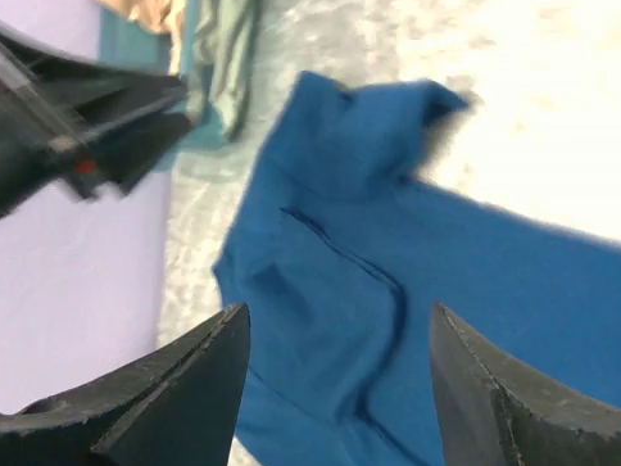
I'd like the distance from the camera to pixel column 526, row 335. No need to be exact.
around 0.29 m
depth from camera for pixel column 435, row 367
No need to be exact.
around 0.13 m
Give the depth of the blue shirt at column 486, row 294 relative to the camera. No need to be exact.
around 0.31 m
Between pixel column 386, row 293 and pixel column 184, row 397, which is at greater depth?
pixel column 386, row 293
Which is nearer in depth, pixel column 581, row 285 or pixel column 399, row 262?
pixel column 581, row 285
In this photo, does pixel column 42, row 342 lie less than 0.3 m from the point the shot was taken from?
no
